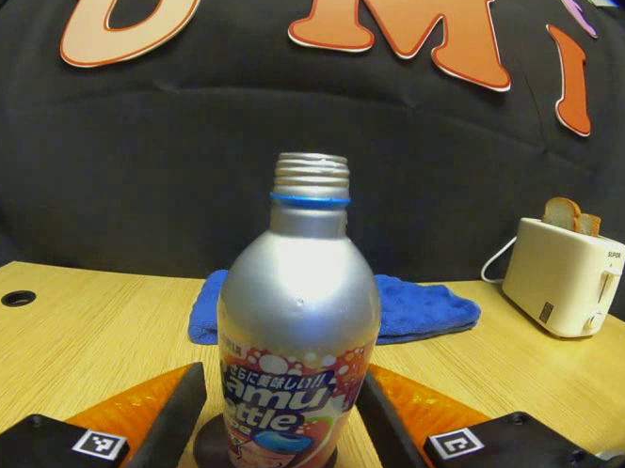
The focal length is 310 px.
What is the distance between the camera and the dark round coaster at (217, 461)? Roughly is fine. -> 120 millimeters
I want the one farther from the camera, the spot at pixel (315, 147) or the spot at pixel (300, 226). -> the spot at pixel (315, 147)
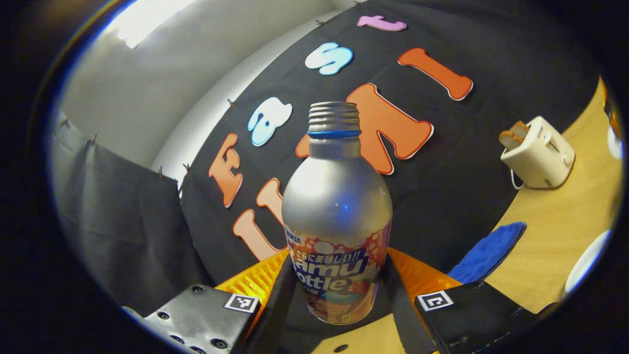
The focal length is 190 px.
What is the distance between the camera and the spot at pixel (210, 93)? Roughly is fine. -> 1469 millimeters
I want the one farther from the camera, the spot at pixel (264, 151) or the spot at pixel (278, 82). -> the spot at pixel (278, 82)
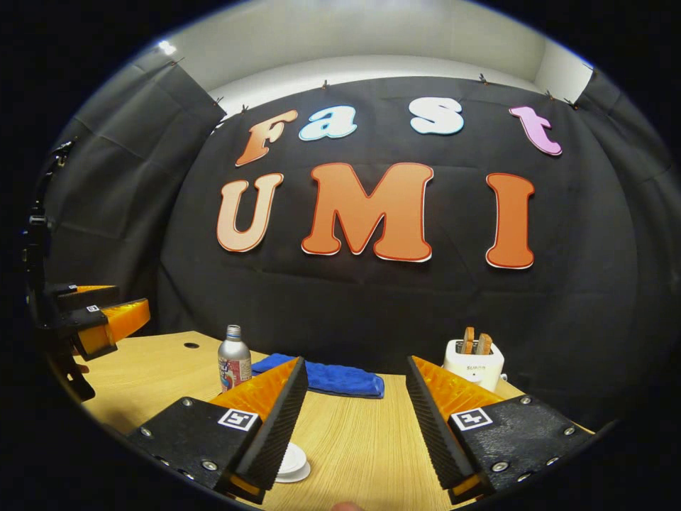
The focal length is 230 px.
What is the distance between the camera and the bottle at (234, 360)? Roughly is fine. -> 331 millimeters
I want the one farther from the camera, the blue cloth at (325, 377) or the spot at pixel (250, 350). -> the spot at pixel (250, 350)
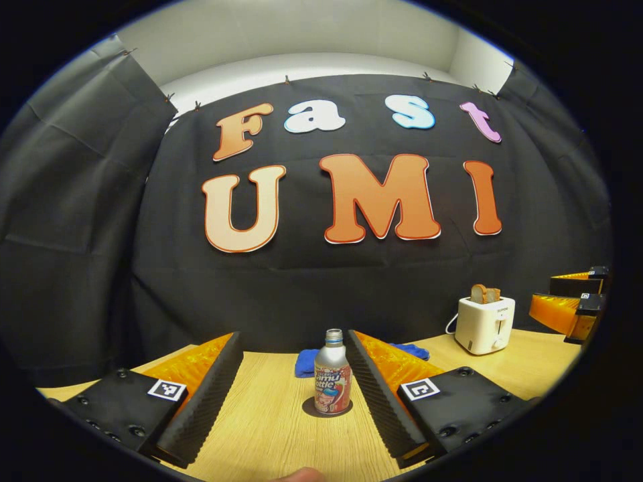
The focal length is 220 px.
What is the distance between the camera and the spot at pixel (294, 404)? Roughly is fine. -> 299 millimeters
